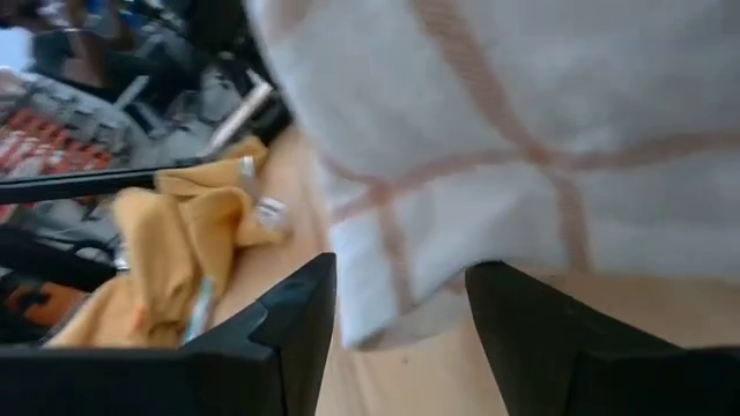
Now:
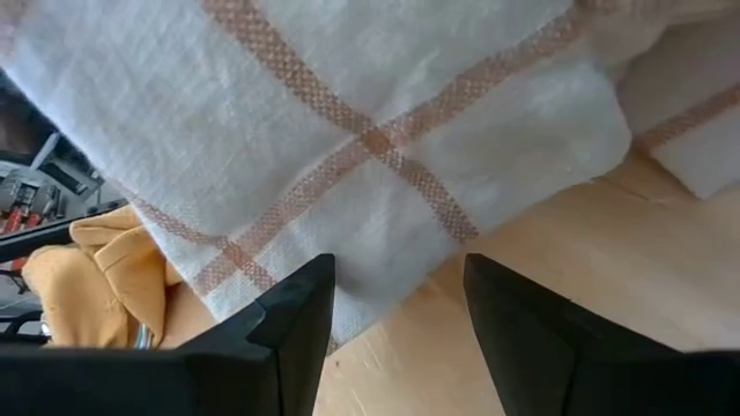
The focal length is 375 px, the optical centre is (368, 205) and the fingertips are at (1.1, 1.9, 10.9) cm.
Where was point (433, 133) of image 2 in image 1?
[596, 171]
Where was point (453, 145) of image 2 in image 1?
[612, 184]
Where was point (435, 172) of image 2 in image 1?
[582, 194]
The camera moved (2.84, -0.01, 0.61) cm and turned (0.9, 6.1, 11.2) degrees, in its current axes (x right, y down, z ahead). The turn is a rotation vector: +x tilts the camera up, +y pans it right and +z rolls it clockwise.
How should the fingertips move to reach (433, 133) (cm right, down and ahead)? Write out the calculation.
In image 1: (596, 171)
Lens distortion: small
With the camera's turn undone = (596, 171) rotated by (-0.9, -6.1, -11.2) degrees = (535, 141)
Shift in x = 535 − 433 = 102 px
Pixels from centre = 535 − 368 = 167 px
Depth = (focal length × move right − pixels from centre × move ahead) ÷ shift = (375 × 2.84 − 167 × 0.61) ÷ 102 = (1065 − 101.87) ÷ 102 = 963.13 ÷ 102 = 9.4 cm
Right of the camera = (x − centre x) × depth ÷ focal length = (433 − 368) × 9.4 ÷ 375 = 1.6 cm
Down from the camera = (y − centre y) × depth ÷ focal length = (133 − 205) × 9.4 ÷ 375 = -1.8 cm
Offset = (right, down, depth) − fingertips = (1.6, -1.8, 9.4) − (1.1, 1.9, 10.9) = (0.5, -3.7, -1.5) cm
Is that point where the fingertips would close? no
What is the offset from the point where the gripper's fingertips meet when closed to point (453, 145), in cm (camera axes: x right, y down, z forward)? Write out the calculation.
In image 1: (612, 184)
Lens distortion: small
With the camera's turn undone = (612, 184) rotated by (-0.9, -6.1, -11.2) degrees = (551, 151)
Shift in x = 551 − 453 = 98 px
Pixels from centre = 551 − 368 = 183 px
Depth = (focal length × move right − pixels from centre × move ahead) ÷ shift = (375 × 2.84 − 183 × 0.61) ÷ 98 = (1065 − 111.63) ÷ 98 = 953.37 ÷ 98 = 9.7 cm
Right of the camera = (x − centre x) × depth ÷ focal length = (453 − 368) × 9.7 ÷ 375 = 2.2 cm
Down from the camera = (y − centre y) × depth ÷ focal length = (145 − 205) × 9.7 ÷ 375 = -1.6 cm
Offset = (right, down, depth) − fingertips = (2.2, -1.6, 9.7) − (1.1, 1.9, 10.9) = (1.1, -3.5, -1.2) cm
Is that point where the fingertips would close? no
